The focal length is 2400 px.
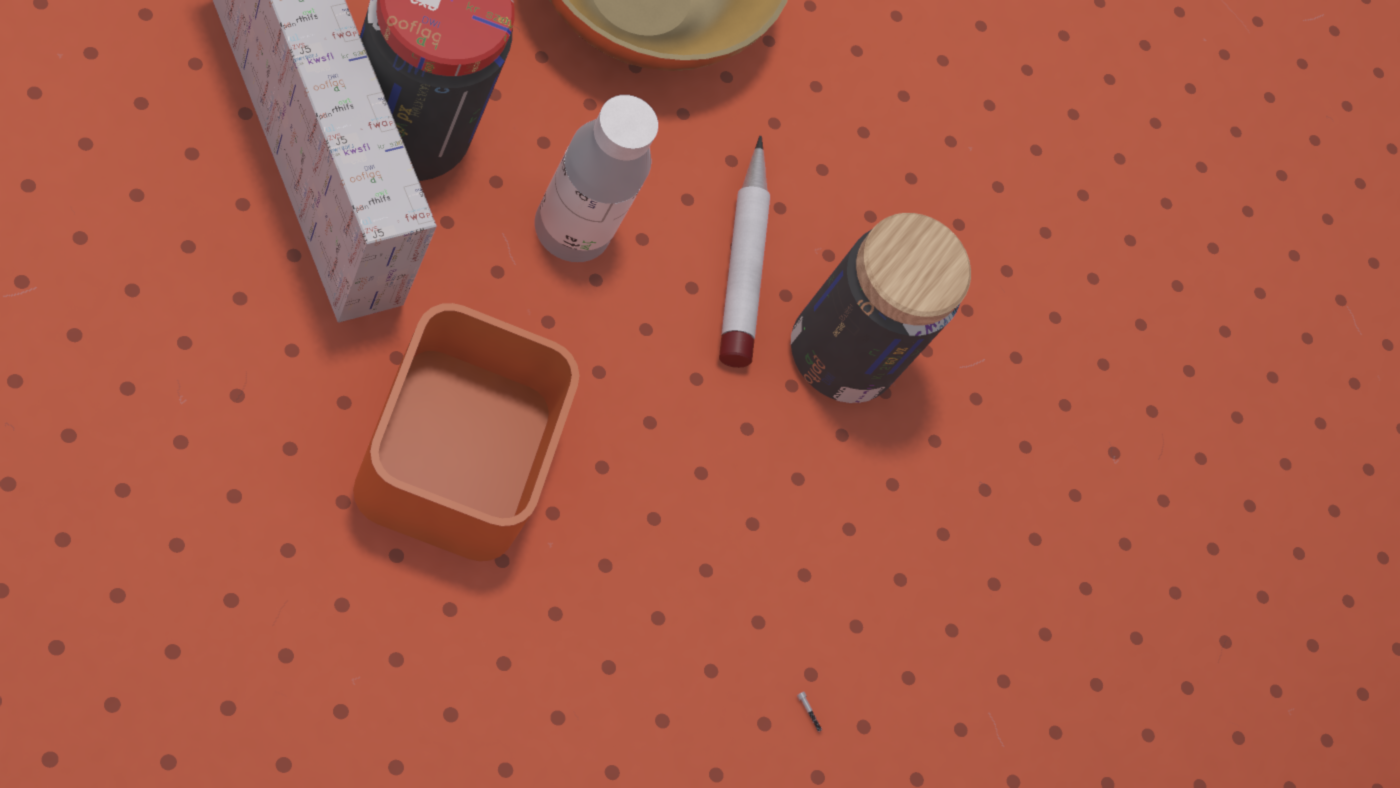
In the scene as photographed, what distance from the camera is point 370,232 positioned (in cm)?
116.1

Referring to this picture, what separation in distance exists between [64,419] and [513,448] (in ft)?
0.738

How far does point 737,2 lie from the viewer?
53.96 inches

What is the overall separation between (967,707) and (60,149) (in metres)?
0.553

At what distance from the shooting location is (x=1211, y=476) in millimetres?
1360

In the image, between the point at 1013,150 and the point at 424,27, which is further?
the point at 1013,150

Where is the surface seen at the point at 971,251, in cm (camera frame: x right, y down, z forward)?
(15.5, -8.1, 137.2)

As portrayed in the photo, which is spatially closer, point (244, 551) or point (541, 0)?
point (244, 551)

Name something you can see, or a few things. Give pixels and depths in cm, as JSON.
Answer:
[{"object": "bin", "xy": [466, 433], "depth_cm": 123.7}, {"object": "jar", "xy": [881, 307], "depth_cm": 121.3}]

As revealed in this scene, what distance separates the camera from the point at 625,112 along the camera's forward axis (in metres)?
1.201

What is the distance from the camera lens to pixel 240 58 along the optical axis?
4.182 feet

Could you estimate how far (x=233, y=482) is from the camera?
1.194m

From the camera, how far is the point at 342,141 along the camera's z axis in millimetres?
1176

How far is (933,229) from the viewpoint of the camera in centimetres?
122.8

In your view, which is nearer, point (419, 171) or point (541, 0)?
point (419, 171)

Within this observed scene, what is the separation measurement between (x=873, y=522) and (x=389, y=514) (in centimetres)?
26.5

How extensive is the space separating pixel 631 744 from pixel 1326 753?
0.394m

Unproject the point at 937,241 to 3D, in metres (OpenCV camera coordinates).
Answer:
(0.121, -0.078, 1.226)
